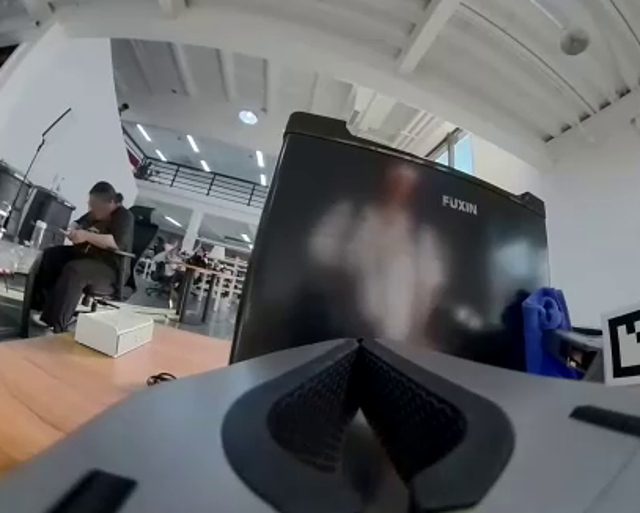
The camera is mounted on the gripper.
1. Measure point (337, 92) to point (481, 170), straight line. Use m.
3.34 meters or so.
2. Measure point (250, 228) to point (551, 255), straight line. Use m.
5.69 meters or so.
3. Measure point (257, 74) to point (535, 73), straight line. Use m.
4.73 meters or so.
